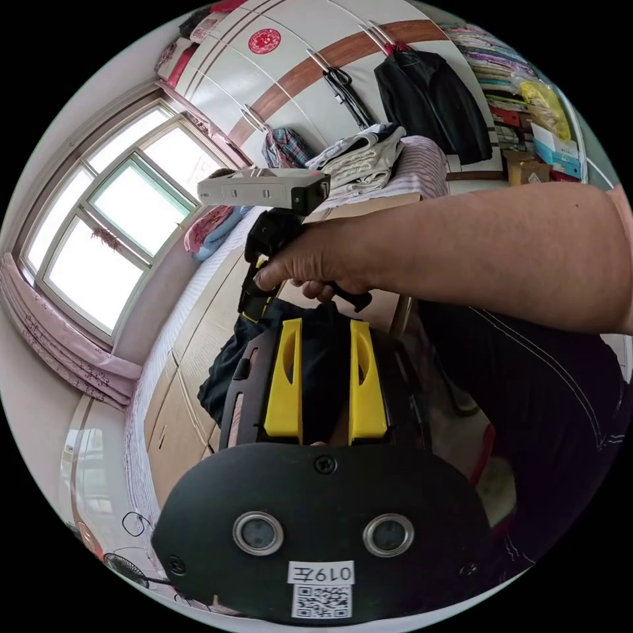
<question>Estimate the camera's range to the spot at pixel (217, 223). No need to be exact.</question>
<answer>3.0 m</answer>
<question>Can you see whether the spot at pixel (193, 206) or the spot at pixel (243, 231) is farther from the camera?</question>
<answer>The spot at pixel (193, 206)</answer>
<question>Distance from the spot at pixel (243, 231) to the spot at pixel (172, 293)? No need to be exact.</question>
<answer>2.5 m</answer>
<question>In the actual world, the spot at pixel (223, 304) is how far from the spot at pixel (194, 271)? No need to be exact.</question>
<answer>3.4 m</answer>
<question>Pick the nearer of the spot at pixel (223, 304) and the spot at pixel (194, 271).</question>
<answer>The spot at pixel (223, 304)</answer>
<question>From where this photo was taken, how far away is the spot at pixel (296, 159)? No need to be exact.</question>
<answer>2.9 m</answer>
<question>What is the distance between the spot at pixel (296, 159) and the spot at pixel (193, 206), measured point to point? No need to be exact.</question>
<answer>3.0 m</answer>
